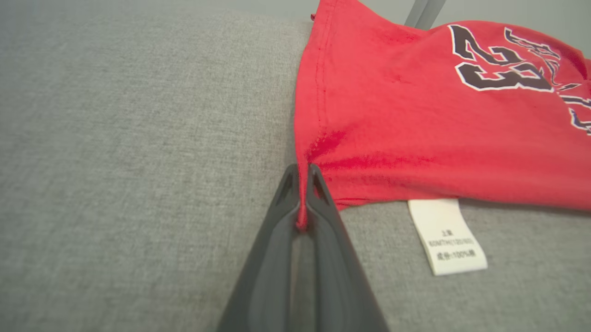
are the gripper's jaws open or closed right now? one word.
closed

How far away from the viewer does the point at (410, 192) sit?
About 0.108 meters from the camera.

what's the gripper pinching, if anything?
a corner of the red shirt

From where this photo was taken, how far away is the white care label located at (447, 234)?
About 0.097 meters from the camera.

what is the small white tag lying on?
the white tag is lying on the grey fabric surface.

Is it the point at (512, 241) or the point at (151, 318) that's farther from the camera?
It would be the point at (512, 241).

